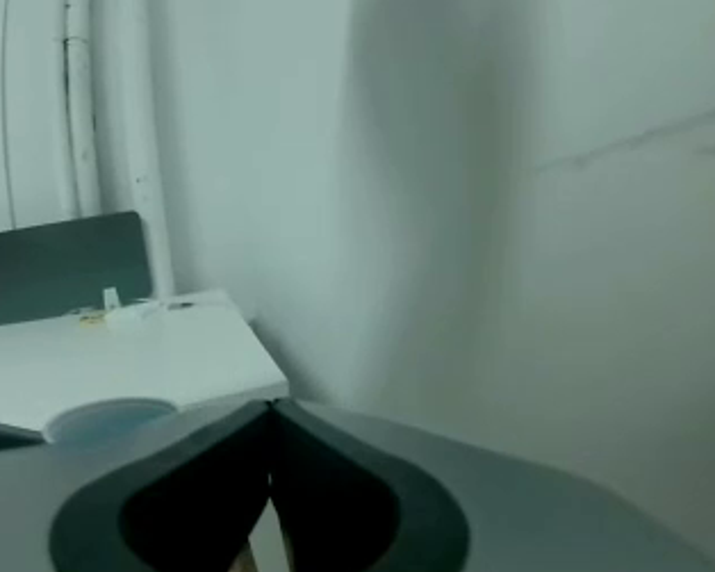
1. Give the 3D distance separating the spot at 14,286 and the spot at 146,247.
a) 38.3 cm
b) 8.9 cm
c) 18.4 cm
a
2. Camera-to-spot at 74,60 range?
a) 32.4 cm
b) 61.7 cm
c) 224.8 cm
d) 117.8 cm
b
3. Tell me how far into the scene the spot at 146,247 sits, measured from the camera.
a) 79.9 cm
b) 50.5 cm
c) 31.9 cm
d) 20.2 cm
a
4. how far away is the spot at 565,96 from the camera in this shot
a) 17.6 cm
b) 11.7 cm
a
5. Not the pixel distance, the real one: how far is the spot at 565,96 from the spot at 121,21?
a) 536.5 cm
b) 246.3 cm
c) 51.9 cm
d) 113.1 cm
d
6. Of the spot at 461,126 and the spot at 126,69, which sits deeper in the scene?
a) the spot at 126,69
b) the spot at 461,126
a
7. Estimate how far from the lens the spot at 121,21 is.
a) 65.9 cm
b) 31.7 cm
a
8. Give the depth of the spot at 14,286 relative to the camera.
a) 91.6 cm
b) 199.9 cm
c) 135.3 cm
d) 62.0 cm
d
